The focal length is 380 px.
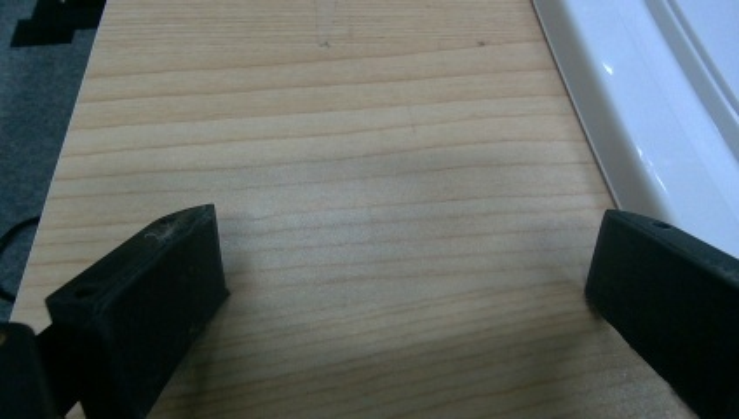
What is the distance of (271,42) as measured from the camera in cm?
13.1

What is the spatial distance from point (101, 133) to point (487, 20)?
0.135 metres

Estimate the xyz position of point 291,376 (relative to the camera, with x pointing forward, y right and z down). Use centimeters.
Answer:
(8.7, -1.8, 3.8)

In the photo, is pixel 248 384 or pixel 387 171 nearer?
pixel 248 384

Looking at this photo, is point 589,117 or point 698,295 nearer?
point 698,295

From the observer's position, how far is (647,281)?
71mm

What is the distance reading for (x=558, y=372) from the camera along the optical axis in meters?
0.088

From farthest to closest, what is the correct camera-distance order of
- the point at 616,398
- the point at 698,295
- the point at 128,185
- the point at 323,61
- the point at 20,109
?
the point at 20,109 > the point at 323,61 > the point at 128,185 > the point at 616,398 > the point at 698,295

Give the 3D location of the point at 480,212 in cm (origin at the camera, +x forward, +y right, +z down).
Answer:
(10.5, 3.1, 0.1)

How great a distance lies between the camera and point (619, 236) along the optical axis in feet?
0.251

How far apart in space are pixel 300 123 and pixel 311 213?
0.031 meters

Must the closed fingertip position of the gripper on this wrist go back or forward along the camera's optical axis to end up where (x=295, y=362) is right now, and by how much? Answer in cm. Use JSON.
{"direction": "back", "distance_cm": 2.5}

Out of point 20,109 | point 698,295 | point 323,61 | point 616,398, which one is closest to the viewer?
point 698,295

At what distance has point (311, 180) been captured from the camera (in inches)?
4.28

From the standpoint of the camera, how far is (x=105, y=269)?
5.9cm

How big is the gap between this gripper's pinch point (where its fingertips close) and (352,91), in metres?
0.049

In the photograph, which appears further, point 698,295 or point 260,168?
point 260,168

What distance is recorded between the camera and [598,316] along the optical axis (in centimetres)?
9.3

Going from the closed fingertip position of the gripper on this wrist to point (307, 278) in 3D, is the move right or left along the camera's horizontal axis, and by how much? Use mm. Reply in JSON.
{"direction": "left", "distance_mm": 25}

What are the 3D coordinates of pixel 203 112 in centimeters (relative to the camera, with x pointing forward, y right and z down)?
(11.8, -5.2, -3.1)

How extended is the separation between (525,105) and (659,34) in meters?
0.064

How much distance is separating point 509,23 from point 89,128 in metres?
0.145

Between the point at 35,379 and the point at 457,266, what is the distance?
8.3 centimetres

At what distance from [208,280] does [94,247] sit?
46 mm

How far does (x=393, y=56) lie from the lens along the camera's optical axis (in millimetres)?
129

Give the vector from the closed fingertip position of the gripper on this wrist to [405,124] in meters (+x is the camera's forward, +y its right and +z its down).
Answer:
(0.004, 0.001, -0.034)

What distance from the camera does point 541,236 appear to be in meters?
0.102
